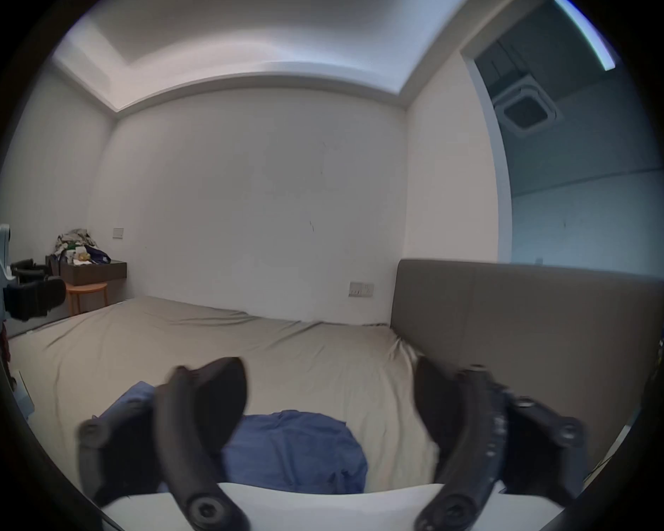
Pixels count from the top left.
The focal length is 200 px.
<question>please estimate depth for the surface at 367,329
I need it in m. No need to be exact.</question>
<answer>The depth is 1.32 m.</answer>
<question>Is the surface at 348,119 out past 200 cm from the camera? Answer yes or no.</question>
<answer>No</answer>
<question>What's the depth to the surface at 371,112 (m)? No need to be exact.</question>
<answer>I'd estimate 1.35 m.</answer>
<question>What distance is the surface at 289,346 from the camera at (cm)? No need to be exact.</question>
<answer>It's about 93 cm away.</answer>
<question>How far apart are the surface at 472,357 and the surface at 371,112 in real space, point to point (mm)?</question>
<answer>The distance is about 1825 mm.</answer>
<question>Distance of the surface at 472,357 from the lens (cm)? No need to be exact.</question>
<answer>Depth: 58 cm.</answer>
